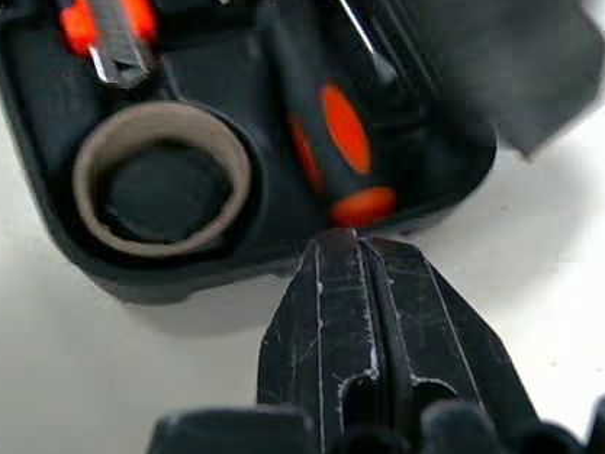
nearer of the spot at pixel (22, 29) and the spot at pixel (420, 292) - the spot at pixel (420, 292)
lens-to-spot at pixel (34, 144) distance - 169 mm
the spot at pixel (155, 163) distance from lens - 182 mm
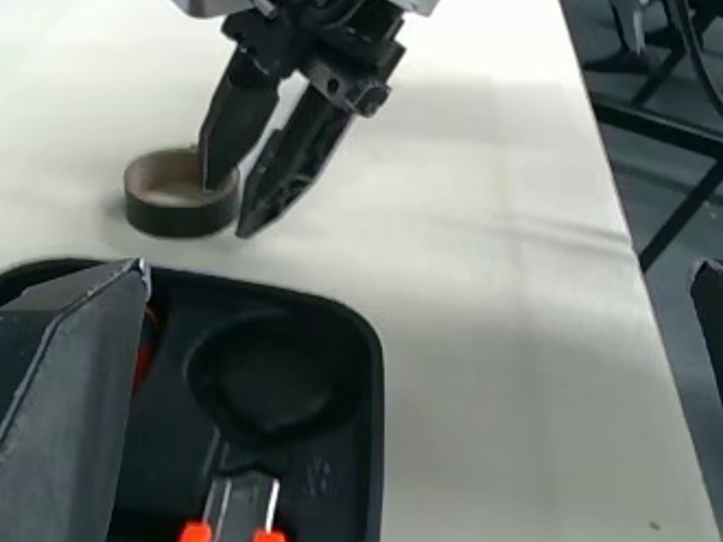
nearer of the spot at pixel (33, 370) and the spot at pixel (446, 464) - the spot at pixel (33, 370)
lens-to-spot at pixel (601, 230) distance - 388 mm
the spot at pixel (324, 387) distance from lens - 273 mm
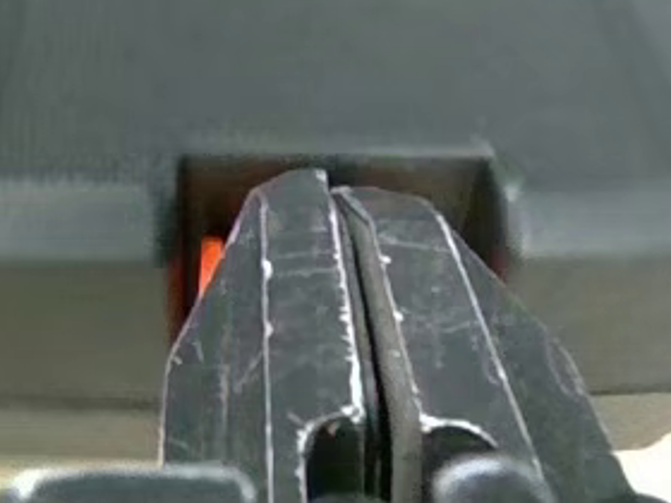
nearer of the spot at pixel (516, 408) and the spot at pixel (17, 417) - the spot at pixel (516, 408)
lens-to-spot at pixel (509, 82) distance - 117 mm
the spot at pixel (80, 159) distance from lens - 101 mm
